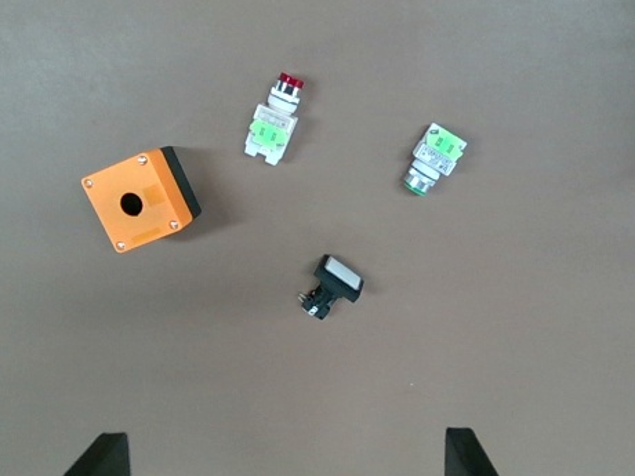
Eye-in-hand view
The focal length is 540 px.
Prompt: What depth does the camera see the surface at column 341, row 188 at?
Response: 534 millimetres.

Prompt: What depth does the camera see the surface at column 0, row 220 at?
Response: 575 millimetres.

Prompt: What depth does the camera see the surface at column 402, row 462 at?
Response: 619 millimetres.

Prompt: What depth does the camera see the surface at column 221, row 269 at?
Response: 569 millimetres.

